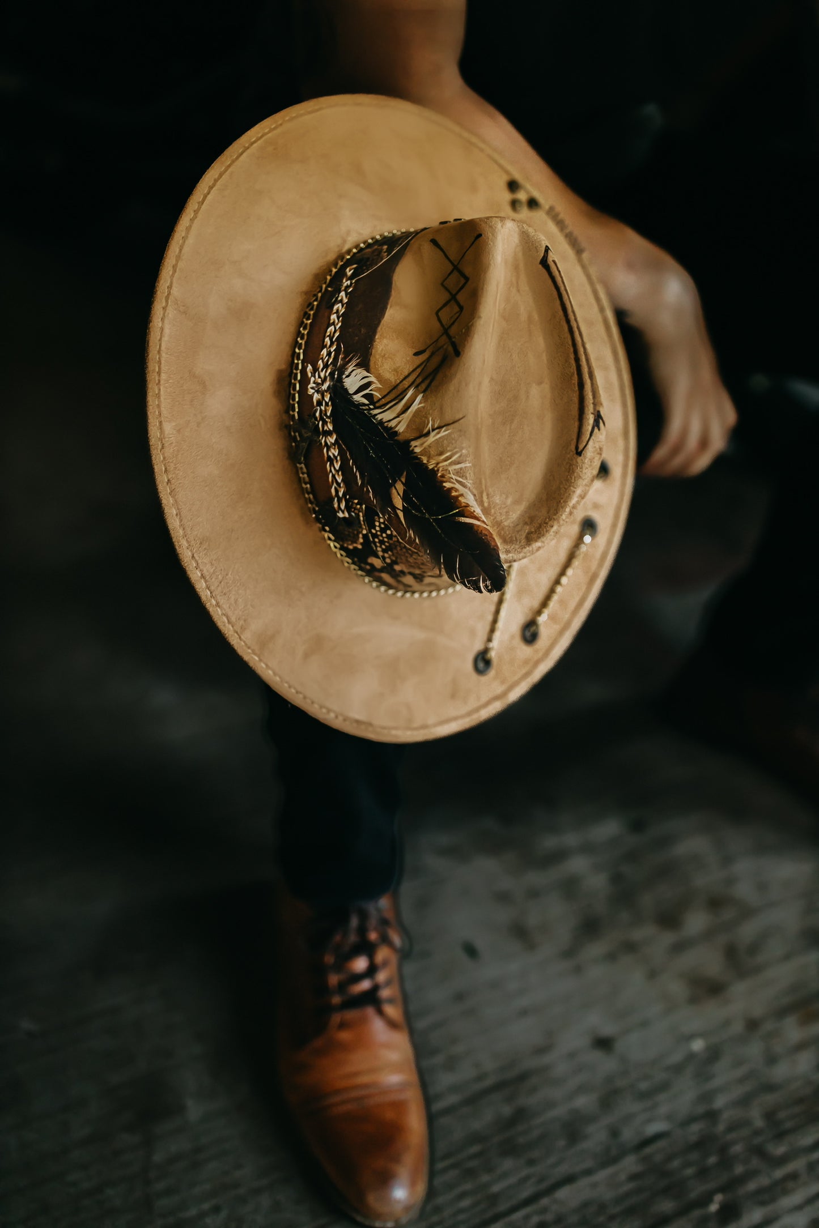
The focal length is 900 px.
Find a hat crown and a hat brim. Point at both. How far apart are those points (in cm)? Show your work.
Hat crown: pixel (447, 405), depth: about 44.6 cm
Hat brim: pixel (246, 419), depth: about 50.0 cm
Offset across the image: about 10.9 cm
Depth offset = 50.0 - 44.6 = 5.4 cm
Distance = sqrt(offset across the image^2 + depth offset^2) = sqrt(10.9^2 + 5.4^2) = 12.2 cm
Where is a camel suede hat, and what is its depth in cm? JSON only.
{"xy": [388, 419], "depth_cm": 45.9}
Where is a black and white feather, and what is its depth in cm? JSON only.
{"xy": [411, 476], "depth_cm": 45.8}
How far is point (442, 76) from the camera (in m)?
0.56
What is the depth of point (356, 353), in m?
0.47
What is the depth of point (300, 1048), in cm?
69.2
